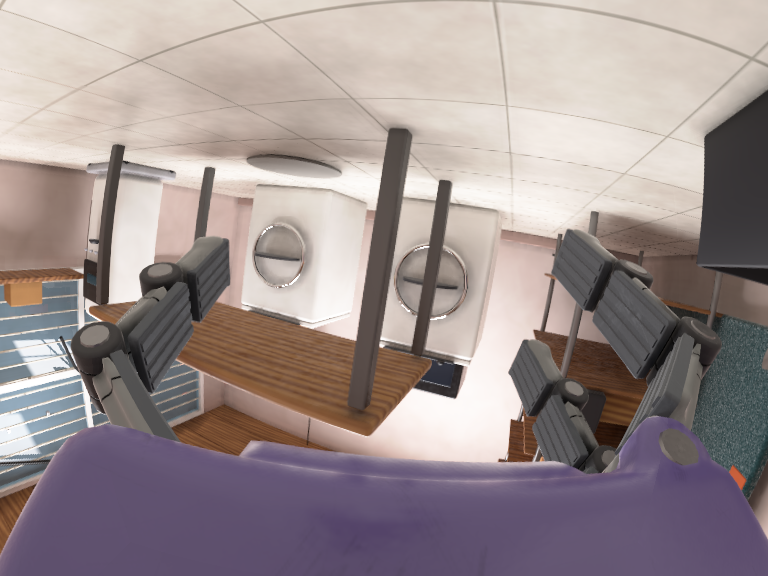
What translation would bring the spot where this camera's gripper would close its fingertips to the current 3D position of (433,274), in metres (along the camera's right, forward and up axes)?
(0.188, 1.288, 0.050)

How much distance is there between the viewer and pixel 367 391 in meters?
0.907

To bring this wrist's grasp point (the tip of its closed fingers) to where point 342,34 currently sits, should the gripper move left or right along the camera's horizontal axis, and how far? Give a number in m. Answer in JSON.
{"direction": "left", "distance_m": 0.058}

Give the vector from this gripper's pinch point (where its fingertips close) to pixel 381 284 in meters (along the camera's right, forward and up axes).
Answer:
(-0.008, 0.723, 0.007)

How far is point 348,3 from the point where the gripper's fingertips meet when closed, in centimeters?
38.9

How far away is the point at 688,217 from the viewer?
0.965 meters

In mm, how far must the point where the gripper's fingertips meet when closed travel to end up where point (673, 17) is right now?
391

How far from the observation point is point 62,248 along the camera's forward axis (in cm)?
214.1

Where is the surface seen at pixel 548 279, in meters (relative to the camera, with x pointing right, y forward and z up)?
(1.424, 3.041, 0.074)

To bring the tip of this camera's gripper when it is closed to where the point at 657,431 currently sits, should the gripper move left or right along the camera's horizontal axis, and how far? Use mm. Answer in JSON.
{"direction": "right", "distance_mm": 37}

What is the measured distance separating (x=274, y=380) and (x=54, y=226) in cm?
248.8

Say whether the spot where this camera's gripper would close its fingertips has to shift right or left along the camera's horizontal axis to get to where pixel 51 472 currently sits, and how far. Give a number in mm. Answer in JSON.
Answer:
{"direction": "left", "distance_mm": 32}

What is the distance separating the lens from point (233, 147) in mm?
1267

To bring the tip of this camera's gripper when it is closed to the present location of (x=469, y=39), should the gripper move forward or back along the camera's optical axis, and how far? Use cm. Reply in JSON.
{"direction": "forward", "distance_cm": 24.7}

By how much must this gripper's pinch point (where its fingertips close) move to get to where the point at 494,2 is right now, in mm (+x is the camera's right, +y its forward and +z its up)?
(114, 157, 300)

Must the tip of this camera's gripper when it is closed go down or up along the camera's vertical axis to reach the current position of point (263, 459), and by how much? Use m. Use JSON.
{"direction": "down", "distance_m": 0.020}

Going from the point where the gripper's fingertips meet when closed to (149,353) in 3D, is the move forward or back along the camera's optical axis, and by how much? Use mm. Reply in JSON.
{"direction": "back", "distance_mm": 63}

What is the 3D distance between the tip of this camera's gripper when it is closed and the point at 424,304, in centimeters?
131.8

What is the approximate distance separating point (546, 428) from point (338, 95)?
2.328 feet

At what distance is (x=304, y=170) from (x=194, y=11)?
3.843 feet
